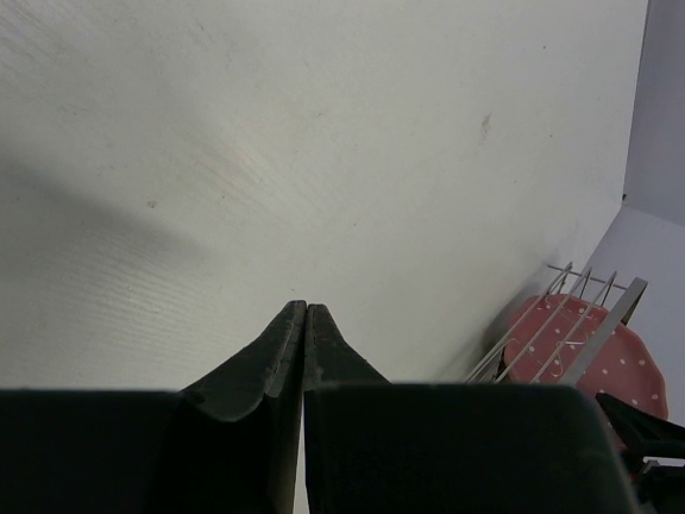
Question: please estimate depth for the spot at pixel [283, 368]
In cm, please. Tell me briefly.
Answer: I'd estimate 9.0cm.

Question: Nearer to camera: the white tabletop seen at [307, 108], or the spot at pixel [502, 181]? Tell me briefly.
Answer: It's the white tabletop seen at [307, 108].

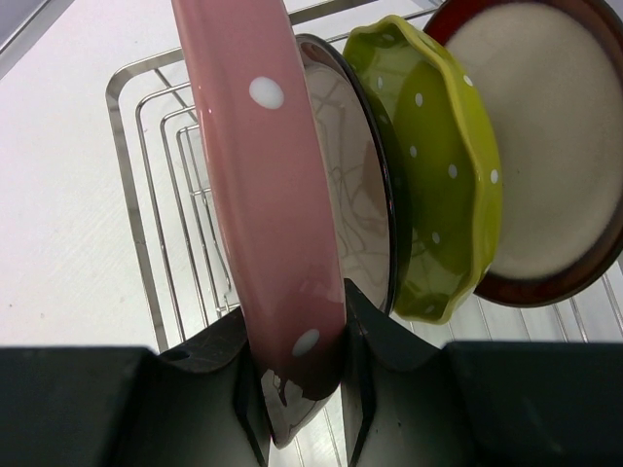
Question: please estimate depth for the pink plate seen at [264, 146]
In cm, please. Tell me briefly.
Answer: I'd estimate 7.9cm.

Question: Nearer to camera: the spot at pixel [310, 313], or the yellow-green scalloped plate seen at [438, 165]? Tell me briefly.
Answer: It's the spot at pixel [310, 313].

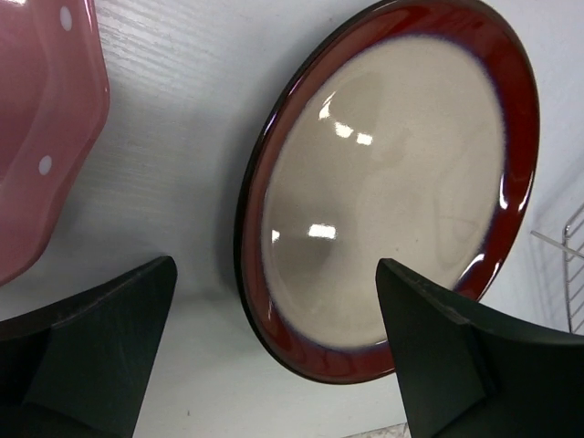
Question: please estimate depth for the spot at pixel [227, 267]
In cm, please. Tell me briefly.
Answer: I'd estimate 16.3cm.

Question: Nearer to camera: the spot at pixel [153, 266], or the pink plate seen at [41, 128]? Tell me briefly.
Answer: It's the pink plate seen at [41, 128].

